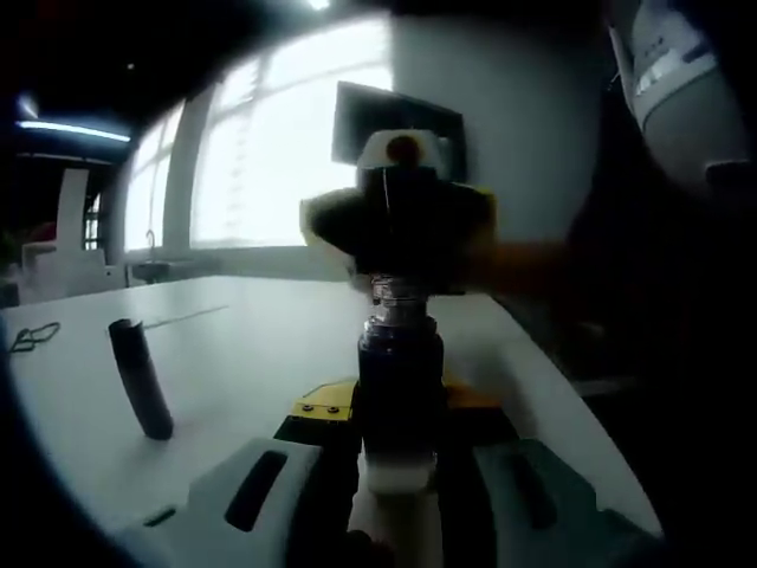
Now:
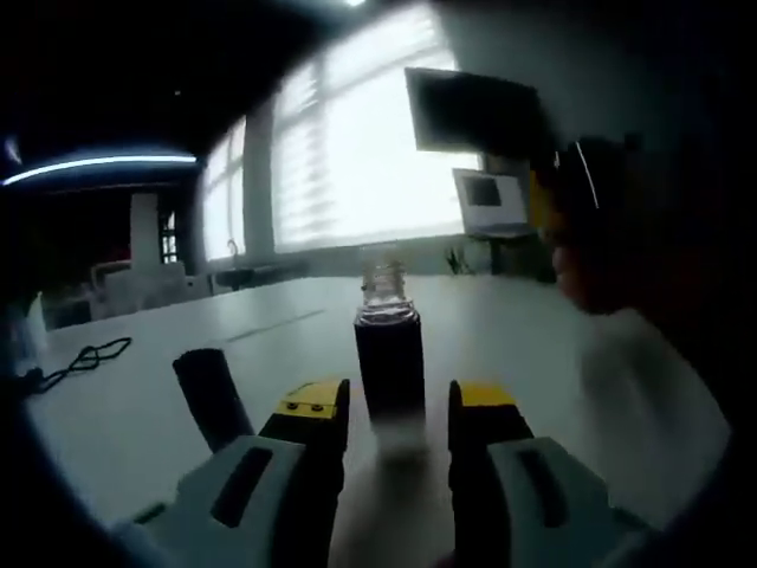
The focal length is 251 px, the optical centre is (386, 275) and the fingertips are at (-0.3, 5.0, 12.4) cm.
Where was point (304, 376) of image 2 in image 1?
[219, 366]
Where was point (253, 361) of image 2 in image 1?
[169, 348]
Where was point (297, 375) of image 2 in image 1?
[211, 364]
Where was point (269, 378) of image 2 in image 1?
[183, 364]
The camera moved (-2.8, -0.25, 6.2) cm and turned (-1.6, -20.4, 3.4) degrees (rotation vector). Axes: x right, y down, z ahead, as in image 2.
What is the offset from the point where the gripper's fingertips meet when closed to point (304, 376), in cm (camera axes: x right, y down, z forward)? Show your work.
In image 1: (219, 366)
Lens distortion: too large to triangulate
Depth by eye ≈ 23.5 cm
Right of the camera ≈ -8.5 cm
Down from the camera ≈ 10.5 cm
From the fingertips = (right, down, depth) − fingertips = (-8.5, 10.5, 23.5) − (-0.3, 5.0, 12.4) = (-8.2, 5.5, 11.1) cm
Is that point where the fingertips would close? no
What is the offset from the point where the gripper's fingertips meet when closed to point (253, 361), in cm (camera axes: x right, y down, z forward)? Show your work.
In image 1: (169, 348)
Lens distortion: too large to triangulate
Depth by eye ≈ 27.1 cm
Right of the camera ≈ -16.7 cm
Down from the camera ≈ 10.8 cm
From the fingertips = (right, down, depth) − fingertips = (-16.7, 10.8, 27.1) − (-0.3, 5.0, 12.4) = (-16.4, 5.8, 14.7) cm
Is that point where the fingertips would close? no
